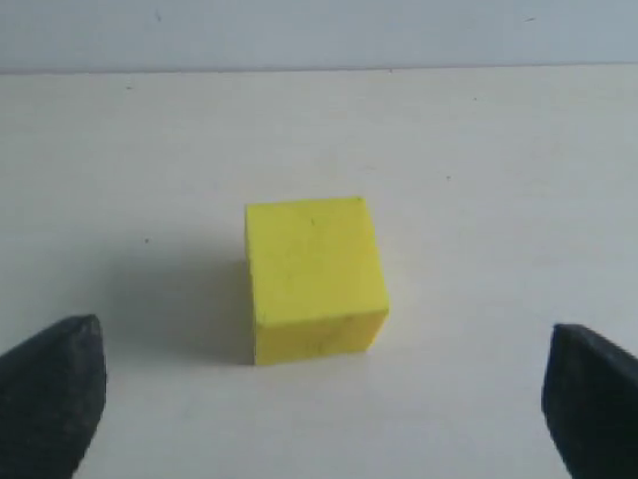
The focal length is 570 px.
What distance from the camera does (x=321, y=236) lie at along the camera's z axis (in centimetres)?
26.4

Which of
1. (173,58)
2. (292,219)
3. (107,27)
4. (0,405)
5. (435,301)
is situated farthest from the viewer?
(173,58)

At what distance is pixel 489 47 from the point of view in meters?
0.407

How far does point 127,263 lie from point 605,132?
0.332 m

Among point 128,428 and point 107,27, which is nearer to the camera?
point 128,428

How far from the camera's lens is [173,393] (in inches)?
11.17

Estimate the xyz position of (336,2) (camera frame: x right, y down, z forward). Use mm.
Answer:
(11, -150, 354)

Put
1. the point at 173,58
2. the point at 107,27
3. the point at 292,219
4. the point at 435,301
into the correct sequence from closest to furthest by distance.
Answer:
the point at 292,219 < the point at 435,301 < the point at 107,27 < the point at 173,58

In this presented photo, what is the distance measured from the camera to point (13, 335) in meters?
0.288

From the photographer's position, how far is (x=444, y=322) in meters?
0.318

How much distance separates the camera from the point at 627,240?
1.177 ft

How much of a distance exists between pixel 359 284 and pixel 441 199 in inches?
4.97

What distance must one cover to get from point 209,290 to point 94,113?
0.139m

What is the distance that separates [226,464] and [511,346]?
0.529 ft

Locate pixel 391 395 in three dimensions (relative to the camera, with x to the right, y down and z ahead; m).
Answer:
(0.037, 0.079, 0.296)

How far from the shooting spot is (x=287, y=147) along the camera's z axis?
0.360 meters

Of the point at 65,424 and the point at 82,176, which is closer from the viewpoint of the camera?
the point at 65,424

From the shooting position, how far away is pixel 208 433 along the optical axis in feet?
0.910

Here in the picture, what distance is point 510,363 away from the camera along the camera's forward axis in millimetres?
311

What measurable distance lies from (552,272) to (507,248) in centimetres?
2.9

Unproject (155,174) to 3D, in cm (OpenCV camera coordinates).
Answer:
(-9.8, -3.9, 33.9)

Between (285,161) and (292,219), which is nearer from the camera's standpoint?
(292,219)

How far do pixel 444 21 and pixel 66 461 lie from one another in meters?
0.356
